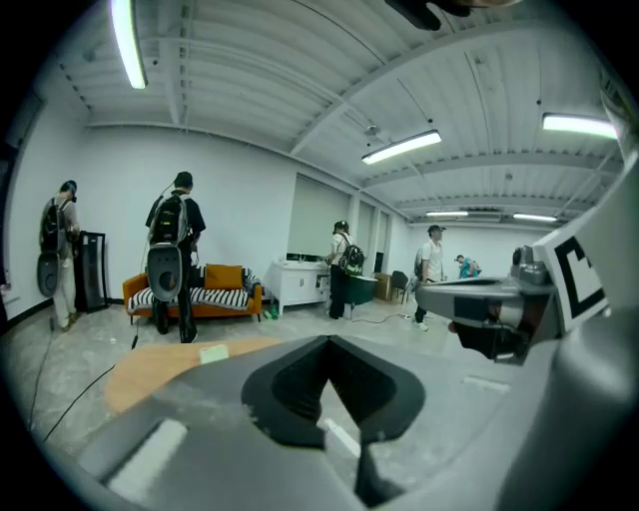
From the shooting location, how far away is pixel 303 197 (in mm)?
2891

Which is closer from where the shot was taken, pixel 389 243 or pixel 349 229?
pixel 349 229

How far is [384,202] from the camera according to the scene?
396.5 cm

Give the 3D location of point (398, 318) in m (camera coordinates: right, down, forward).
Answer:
(1.413, 1.116, 2.555)

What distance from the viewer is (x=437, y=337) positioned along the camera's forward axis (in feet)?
5.967

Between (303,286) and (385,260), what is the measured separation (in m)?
3.203

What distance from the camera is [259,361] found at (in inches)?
2.54

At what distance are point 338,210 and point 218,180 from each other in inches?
100.58

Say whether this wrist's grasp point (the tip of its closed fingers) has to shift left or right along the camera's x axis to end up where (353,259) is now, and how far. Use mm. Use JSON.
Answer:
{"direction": "right", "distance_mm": 424}

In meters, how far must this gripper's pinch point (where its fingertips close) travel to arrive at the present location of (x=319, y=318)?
2.367

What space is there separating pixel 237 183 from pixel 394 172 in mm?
3036

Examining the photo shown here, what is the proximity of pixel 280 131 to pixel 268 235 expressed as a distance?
1.770 meters

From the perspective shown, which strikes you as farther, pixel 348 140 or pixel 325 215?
pixel 325 215

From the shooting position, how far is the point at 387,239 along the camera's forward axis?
15.090 ft

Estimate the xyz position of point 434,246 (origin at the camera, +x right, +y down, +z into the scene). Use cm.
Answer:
(190.1, -23.0, 223.7)

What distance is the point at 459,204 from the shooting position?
9.555 ft

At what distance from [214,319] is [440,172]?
167.04 inches

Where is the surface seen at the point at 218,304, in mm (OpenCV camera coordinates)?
(-1235, 535, 1526)

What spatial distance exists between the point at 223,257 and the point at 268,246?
30.36 inches

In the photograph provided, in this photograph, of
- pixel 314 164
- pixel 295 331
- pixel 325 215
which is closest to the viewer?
pixel 295 331

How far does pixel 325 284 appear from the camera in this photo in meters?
2.685

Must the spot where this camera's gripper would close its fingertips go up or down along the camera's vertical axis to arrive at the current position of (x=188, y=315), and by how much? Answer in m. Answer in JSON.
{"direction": "down", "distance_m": 0.478}

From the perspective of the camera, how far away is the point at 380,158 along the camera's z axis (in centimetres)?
193.3

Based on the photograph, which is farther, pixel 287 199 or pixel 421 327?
pixel 287 199

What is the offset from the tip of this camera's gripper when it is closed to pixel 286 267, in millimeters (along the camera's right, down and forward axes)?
(-566, 75, 2105)

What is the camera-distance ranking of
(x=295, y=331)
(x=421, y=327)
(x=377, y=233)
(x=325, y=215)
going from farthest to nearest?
(x=377, y=233) > (x=325, y=215) > (x=421, y=327) > (x=295, y=331)

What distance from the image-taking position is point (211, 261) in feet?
6.645
